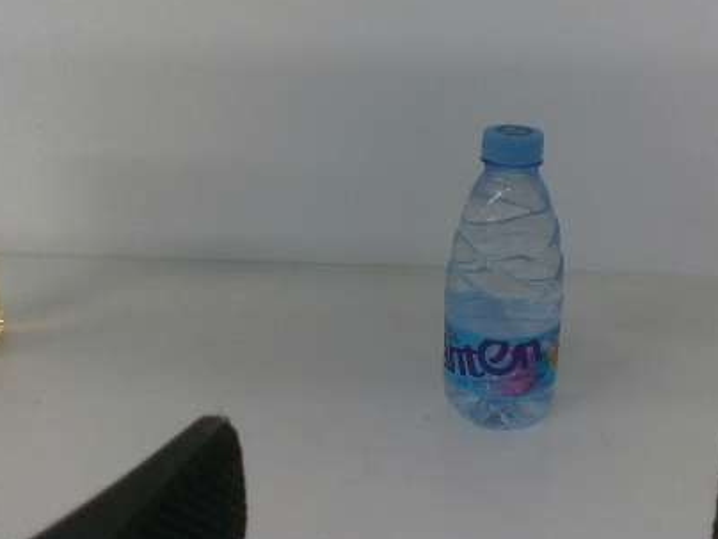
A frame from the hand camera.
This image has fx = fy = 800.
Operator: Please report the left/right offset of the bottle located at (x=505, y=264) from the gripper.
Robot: 24 mm to the right.
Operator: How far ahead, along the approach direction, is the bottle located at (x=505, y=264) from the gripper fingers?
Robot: 299 mm.
